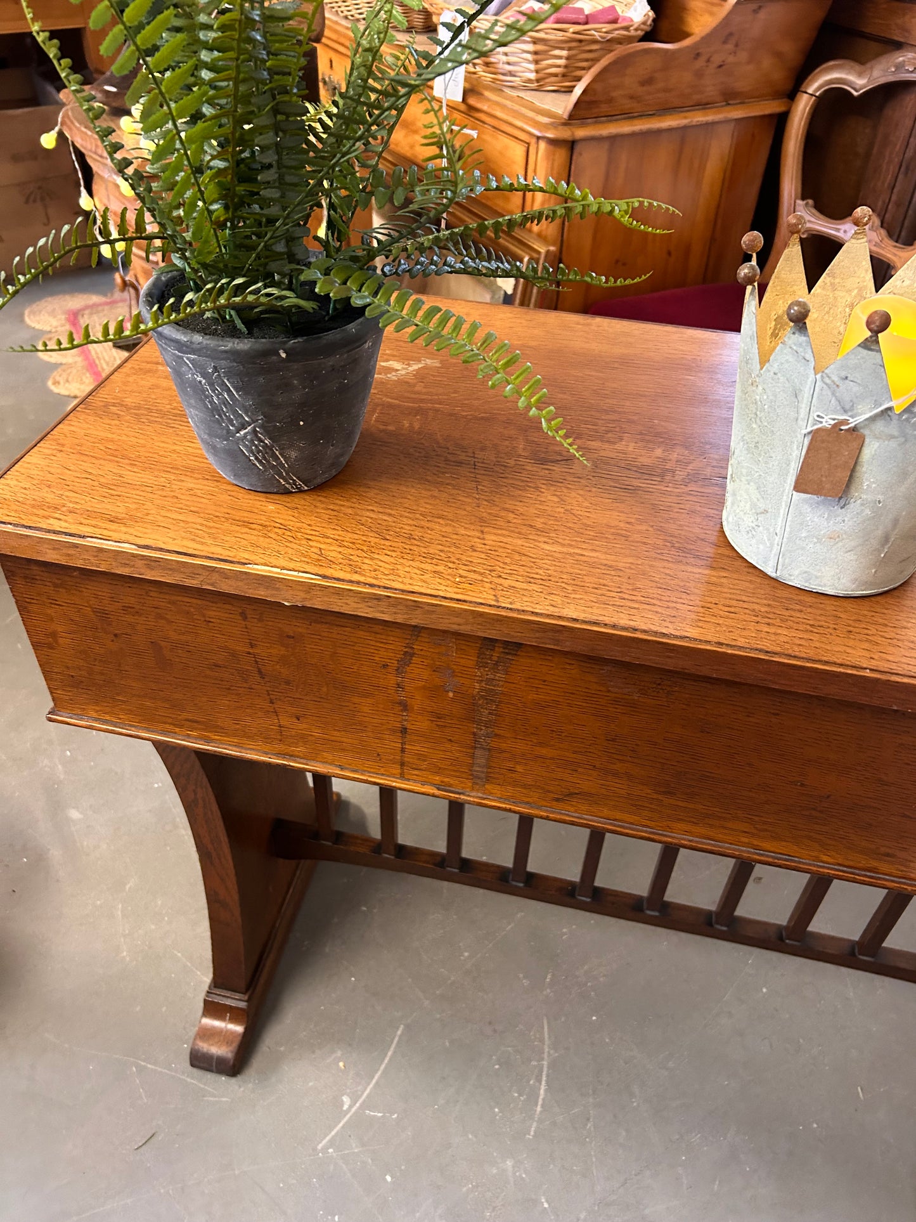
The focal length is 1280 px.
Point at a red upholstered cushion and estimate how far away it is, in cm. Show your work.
Location: (682, 307)
Endpoints: (589, 309), (762, 290)
Size in pixels = sqrt((762 - 589)^2 + (309 - 290)^2) = 174 px
True size: about 22.2 cm
Distance from the camera = focal length * true size / size in pixels = 1280 * 22.2 / 174 = 163.3 cm
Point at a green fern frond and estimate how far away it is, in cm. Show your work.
Location: (181, 314)
Endpoints: (12, 351), (313, 302)
Size in pixels = sqrt((313 - 12)^2 + (351 - 302)^2) = 305 px
True size: about 18.5 cm
Distance from the camera = focal length * true size / size in pixels = 1280 * 18.5 / 305 = 77.6 cm
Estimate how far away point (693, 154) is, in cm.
167.1
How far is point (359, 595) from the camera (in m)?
0.831
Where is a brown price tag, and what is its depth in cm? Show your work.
Location: (830, 461)
Endpoints: (809, 495), (848, 422)
Size in pixels = sqrt((848 - 809)^2 + (495 - 422)^2) = 83 px
True size: about 5.0 cm
Distance from the camera = focal length * true size / size in pixels = 1280 * 5.0 / 83 = 77.1 cm
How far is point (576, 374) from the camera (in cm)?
103.7
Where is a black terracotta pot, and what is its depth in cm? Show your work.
Location: (270, 396)
Endpoints: (141, 313), (358, 433)
Size in pixels = sqrt((358 - 141)^2 + (433 - 313)^2) = 248 px
True size: about 16.4 cm
Distance from the camera = focal length * true size / size in pixels = 1280 * 16.4 / 248 = 84.6 cm
